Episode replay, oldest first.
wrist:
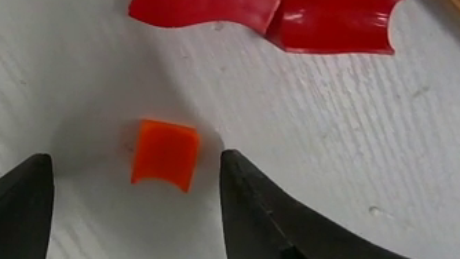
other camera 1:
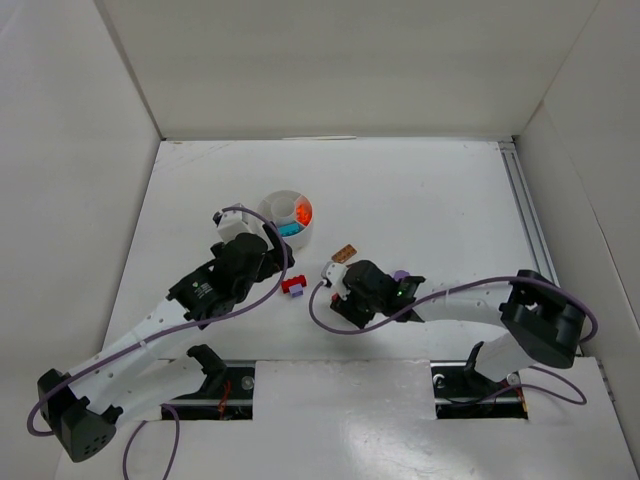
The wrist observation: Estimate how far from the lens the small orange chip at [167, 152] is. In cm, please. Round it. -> 15
